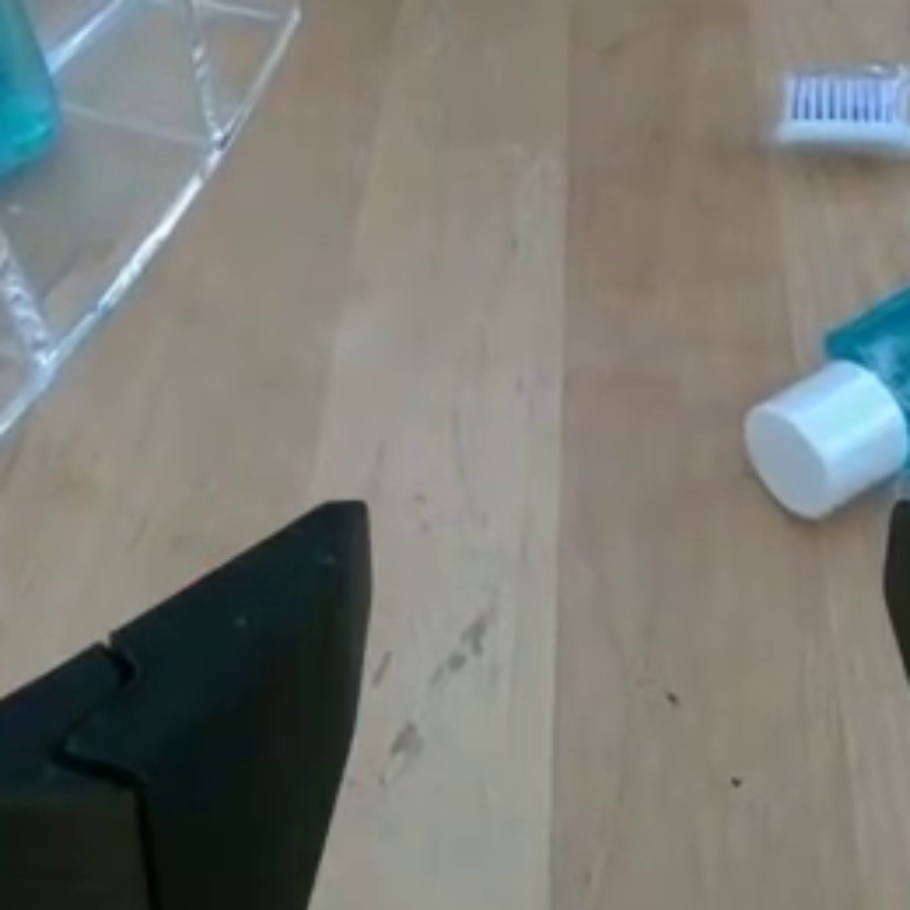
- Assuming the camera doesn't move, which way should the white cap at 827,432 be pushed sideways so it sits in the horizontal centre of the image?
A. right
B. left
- B. left
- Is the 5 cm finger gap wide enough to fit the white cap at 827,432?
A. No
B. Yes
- B. Yes
